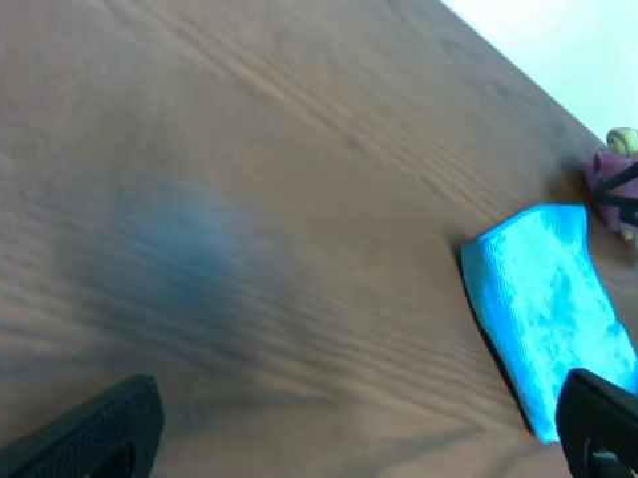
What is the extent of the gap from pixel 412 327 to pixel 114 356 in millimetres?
176

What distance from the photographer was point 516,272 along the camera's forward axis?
33.5cm

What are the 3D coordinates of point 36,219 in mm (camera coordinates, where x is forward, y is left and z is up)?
(187, 117, 8)

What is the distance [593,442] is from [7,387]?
7.14 inches

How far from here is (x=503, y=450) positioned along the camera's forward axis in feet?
0.918

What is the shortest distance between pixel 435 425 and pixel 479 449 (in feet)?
0.132

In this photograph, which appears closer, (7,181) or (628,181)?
(7,181)

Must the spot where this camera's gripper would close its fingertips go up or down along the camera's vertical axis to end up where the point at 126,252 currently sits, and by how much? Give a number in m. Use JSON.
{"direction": "up", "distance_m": 0.027}

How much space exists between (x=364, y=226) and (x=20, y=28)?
0.214 m

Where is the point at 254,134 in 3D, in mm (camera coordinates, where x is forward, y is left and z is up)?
(275, 40, 66)

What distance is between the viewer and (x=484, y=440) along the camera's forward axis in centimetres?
27.4

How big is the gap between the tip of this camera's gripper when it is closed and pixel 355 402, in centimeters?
15.0

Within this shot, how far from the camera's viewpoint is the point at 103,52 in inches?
9.41

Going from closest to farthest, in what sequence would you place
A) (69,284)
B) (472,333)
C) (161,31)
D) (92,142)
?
1. (69,284)
2. (92,142)
3. (161,31)
4. (472,333)

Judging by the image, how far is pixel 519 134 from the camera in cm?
52.1

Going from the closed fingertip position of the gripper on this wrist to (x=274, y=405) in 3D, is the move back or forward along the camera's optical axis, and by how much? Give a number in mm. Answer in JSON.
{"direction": "forward", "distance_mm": 114}

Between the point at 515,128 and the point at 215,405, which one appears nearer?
the point at 215,405

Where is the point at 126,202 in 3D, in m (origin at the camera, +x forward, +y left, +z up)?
(0.212, 0.091, 0.017)

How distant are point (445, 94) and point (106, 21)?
12.81 inches

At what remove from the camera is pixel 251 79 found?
0.967 ft

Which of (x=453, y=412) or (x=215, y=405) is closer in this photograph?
(x=215, y=405)

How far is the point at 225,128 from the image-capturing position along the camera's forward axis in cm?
26.4

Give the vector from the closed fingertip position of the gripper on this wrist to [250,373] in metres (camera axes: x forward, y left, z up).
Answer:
(0.114, 0.039, -0.031)

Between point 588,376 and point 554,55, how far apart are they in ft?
2.383

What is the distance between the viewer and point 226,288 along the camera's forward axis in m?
0.221

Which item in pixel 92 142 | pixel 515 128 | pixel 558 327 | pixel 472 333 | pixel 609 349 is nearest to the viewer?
pixel 92 142

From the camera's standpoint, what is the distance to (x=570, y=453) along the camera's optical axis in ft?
0.269
